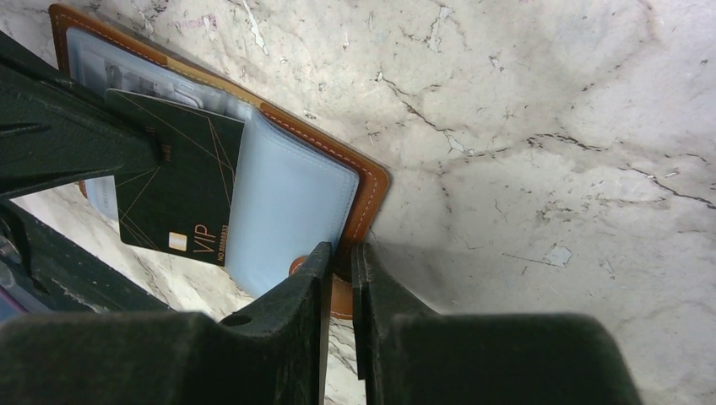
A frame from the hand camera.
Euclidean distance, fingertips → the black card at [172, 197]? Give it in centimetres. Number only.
9

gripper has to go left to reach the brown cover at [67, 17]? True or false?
true

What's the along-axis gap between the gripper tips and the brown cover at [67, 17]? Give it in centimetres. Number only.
8

